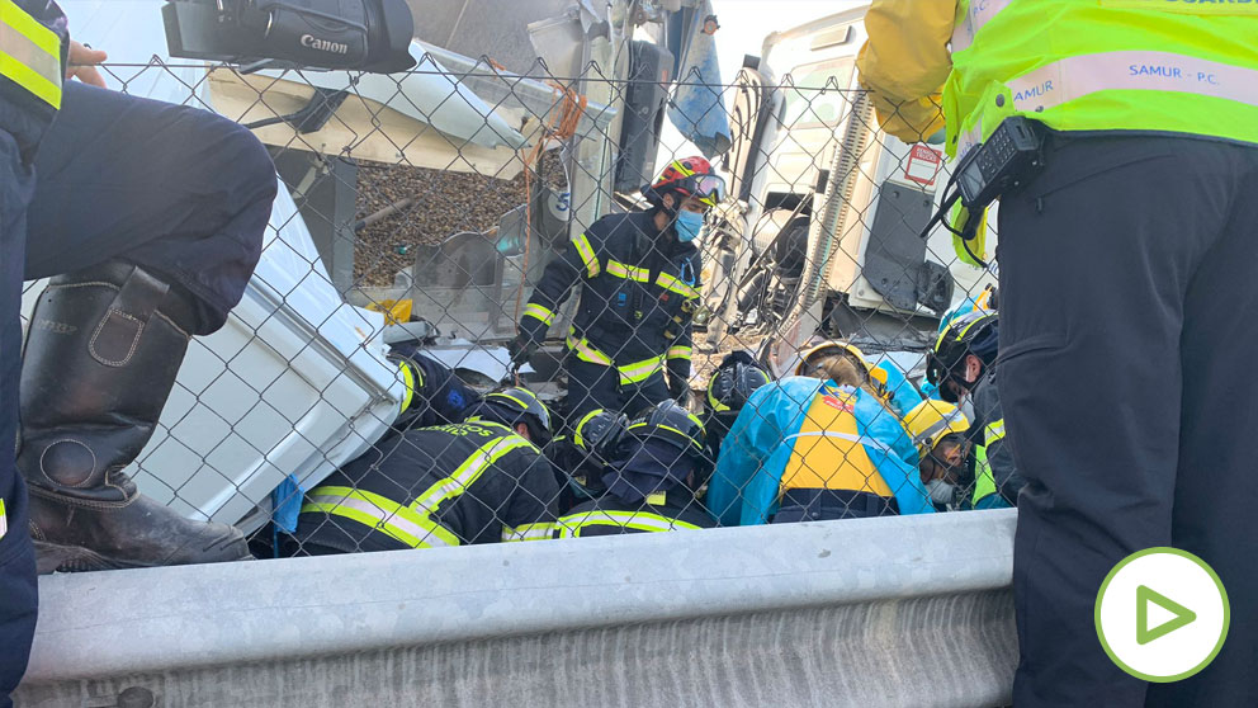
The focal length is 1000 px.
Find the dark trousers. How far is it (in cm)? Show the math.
Location: (608, 391)
Endpoints: (568, 388), (668, 393)
Span in pixels = sqrt((668 - 568)**2 + (393 - 388)**2) = 100 px
True span ~ 37.6 cm
Depth = focal length * true span / span in pixels = 1000 * 37.6 / 100 = 376.0 cm
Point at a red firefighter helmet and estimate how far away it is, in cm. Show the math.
Location: (687, 182)
Endpoints: (642, 188), (724, 180)
Span in pixels = sqrt((724 - 642)**2 + (188 - 180)**2) = 82 px
True span ~ 29.1 cm
Depth = focal length * true span / span in pixels = 1000 * 29.1 / 82 = 354.9 cm
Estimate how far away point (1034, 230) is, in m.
1.621
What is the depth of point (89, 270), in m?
1.431
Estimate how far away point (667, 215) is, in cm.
361.7
